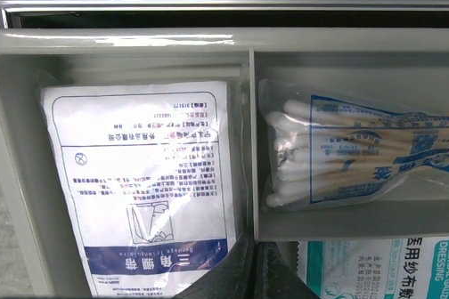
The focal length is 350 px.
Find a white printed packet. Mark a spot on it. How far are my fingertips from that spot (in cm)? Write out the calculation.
Where the fingertips would meet: at (260, 239), depth ≈ 14.9 cm
White printed packet: at (142, 151), depth ≈ 13.9 cm
Forward = object depth − fingertip depth = 13.9 − 14.9 = -1.0 cm
Right of the fingertips ≈ -4.7 cm
Down from the fingertips ≈ -3.6 cm
Straight-line distance = √(forward² + right² + down²) = √((-1.0)² + (-4.7)² + (-3.6)²) = 6.0 cm
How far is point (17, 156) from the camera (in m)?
0.14
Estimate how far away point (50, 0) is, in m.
0.13
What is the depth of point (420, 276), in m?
0.17
